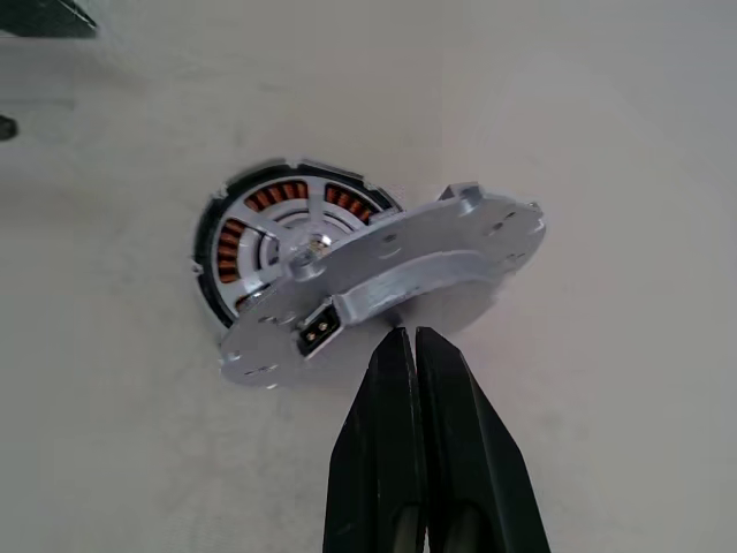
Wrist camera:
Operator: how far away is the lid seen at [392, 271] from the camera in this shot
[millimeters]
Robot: Approximately 98 mm.
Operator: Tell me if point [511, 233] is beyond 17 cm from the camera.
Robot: no
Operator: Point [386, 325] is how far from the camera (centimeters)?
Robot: The depth is 11 cm.
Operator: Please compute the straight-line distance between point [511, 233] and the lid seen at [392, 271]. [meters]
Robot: roughly 0.03 m
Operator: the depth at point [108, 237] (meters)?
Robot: That's 0.19 m.
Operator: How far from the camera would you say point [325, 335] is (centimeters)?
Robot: Around 10 cm.
